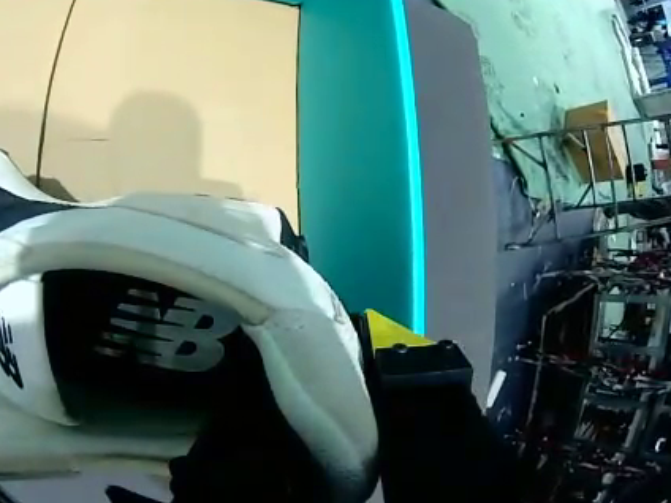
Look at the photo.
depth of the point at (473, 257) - 0.382 meters
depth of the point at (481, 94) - 0.383 meters
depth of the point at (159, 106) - 0.207 meters
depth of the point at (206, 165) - 0.230 meters
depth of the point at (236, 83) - 0.232 meters
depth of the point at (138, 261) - 0.065 meters
